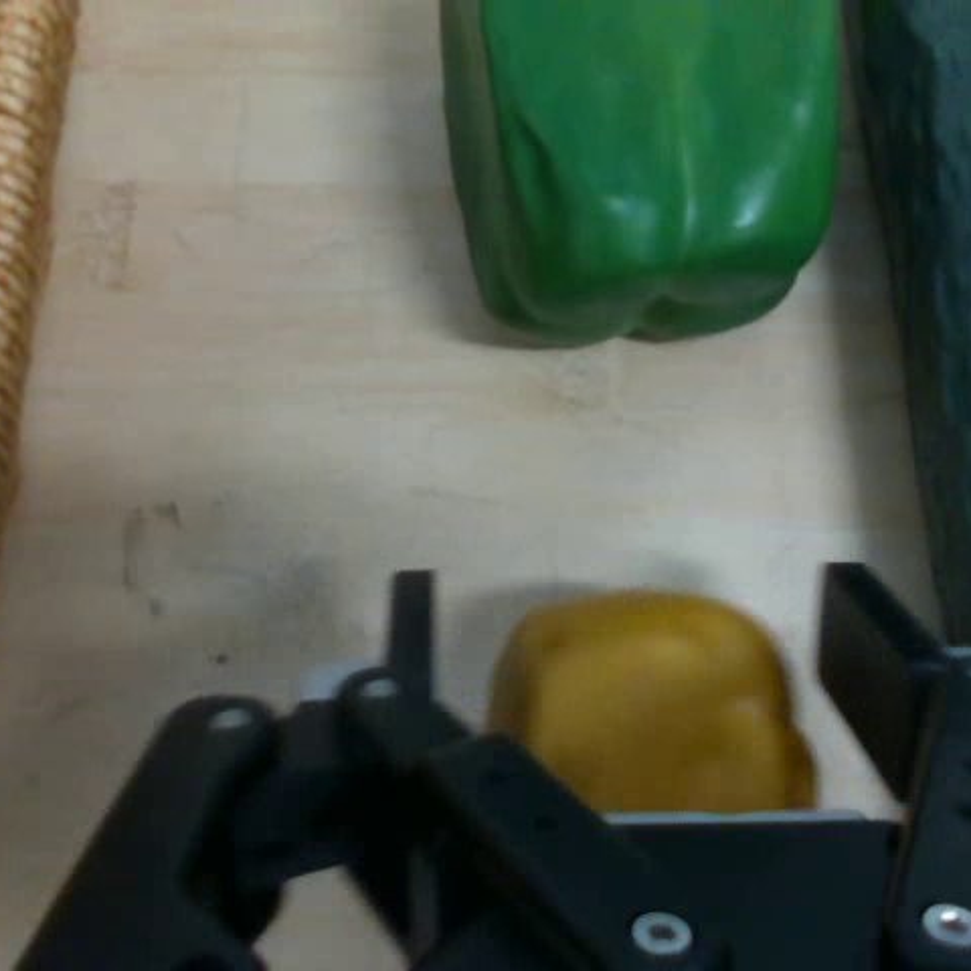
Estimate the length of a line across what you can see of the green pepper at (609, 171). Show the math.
Physical size ≈ 7.3 cm
Edges: (452, 171), (836, 171)
Size in the image = 836 − 452 = 384 px
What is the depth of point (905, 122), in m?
0.25
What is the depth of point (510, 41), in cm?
20.9
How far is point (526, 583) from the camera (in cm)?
23.9
